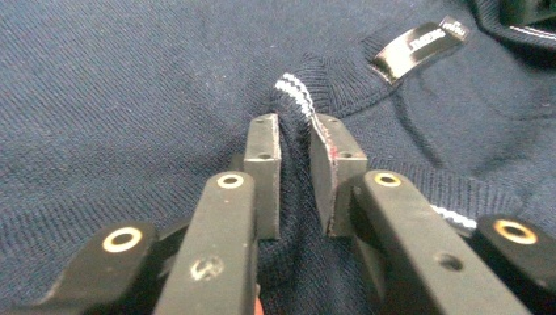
Work out whether the ribbed collar at 293,99 or the glossy black neck label at 420,42 is the more distant one.

the glossy black neck label

Camera distance of the spot at pixel 186,76 in centimeters? Roughly is fine.

13 cm

Give the depth of the spot at pixel 341,298 relative to the camera. Use centimeters. Roughly is fine.

9 cm

Based on this photo, what's the distance between the spot at pixel 24,151 and the glossy black neck label at 420,42 in centimeters? Roughly is fine.

18 cm

Camera-to-spot at pixel 247,109 range in centimeters? Roughly is fine.

12 cm

